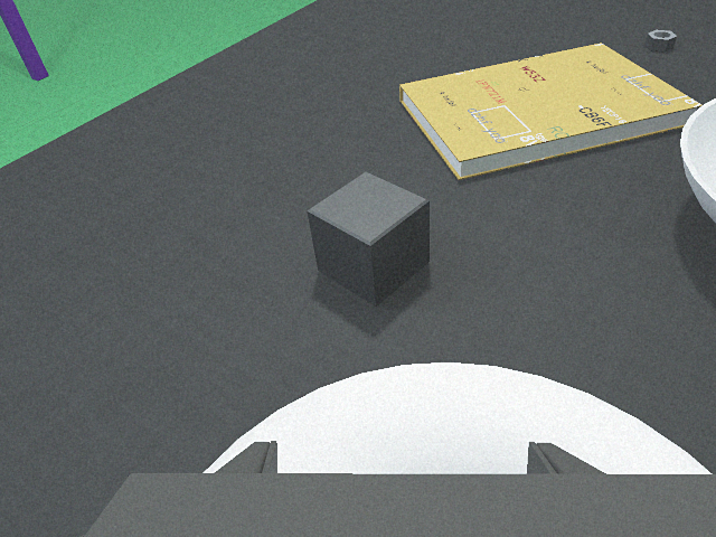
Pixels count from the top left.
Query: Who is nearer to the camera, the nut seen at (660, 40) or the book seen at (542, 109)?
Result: book
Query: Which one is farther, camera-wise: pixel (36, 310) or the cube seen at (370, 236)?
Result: pixel (36, 310)
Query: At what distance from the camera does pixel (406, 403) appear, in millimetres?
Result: 227
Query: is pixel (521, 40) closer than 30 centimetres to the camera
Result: No.
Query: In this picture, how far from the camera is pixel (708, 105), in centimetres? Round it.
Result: 31
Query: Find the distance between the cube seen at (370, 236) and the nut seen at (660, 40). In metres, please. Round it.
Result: 0.36
